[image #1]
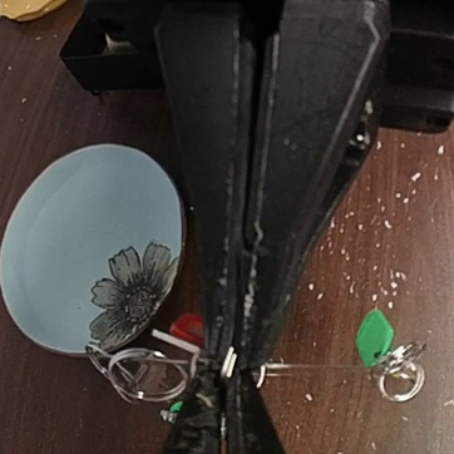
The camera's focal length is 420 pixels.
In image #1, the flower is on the left.
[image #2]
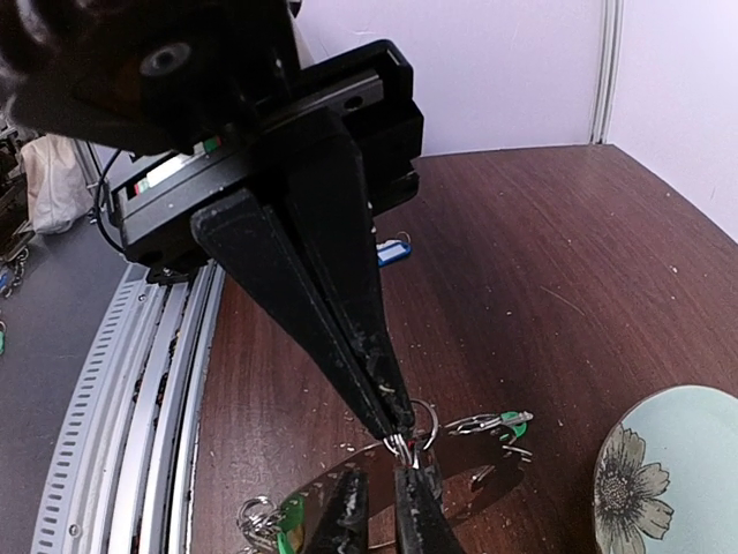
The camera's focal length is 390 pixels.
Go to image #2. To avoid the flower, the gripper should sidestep left.
